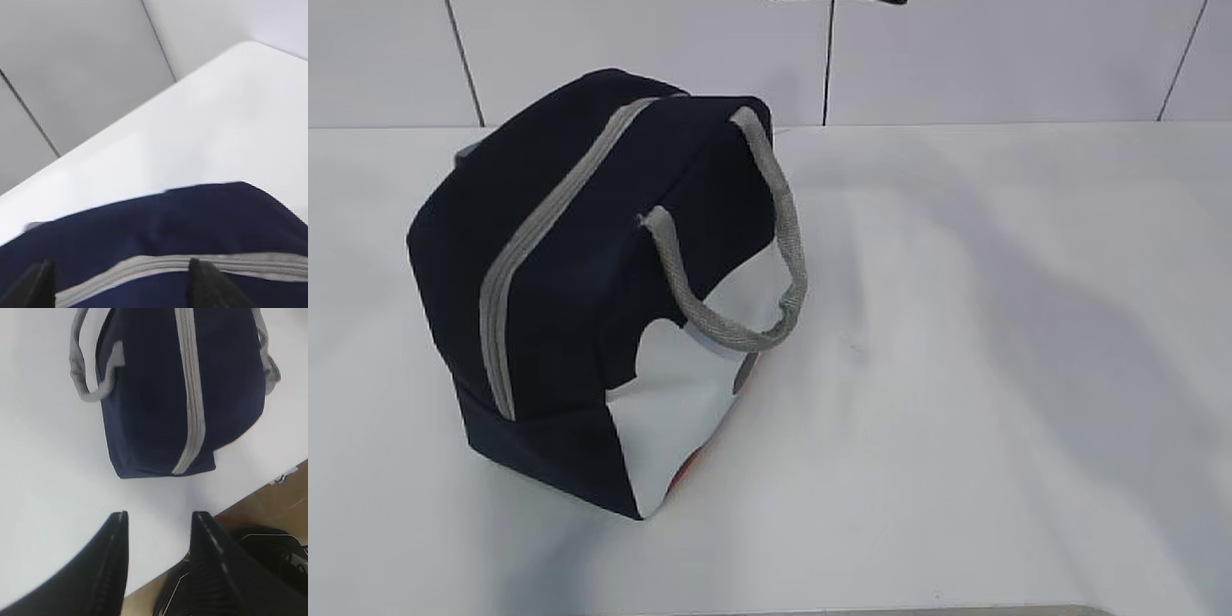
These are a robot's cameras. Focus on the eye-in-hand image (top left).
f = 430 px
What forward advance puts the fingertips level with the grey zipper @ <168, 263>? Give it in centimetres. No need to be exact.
Looks like 9cm.
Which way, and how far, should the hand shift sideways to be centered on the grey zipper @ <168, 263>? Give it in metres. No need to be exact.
0.03m right, approximately.
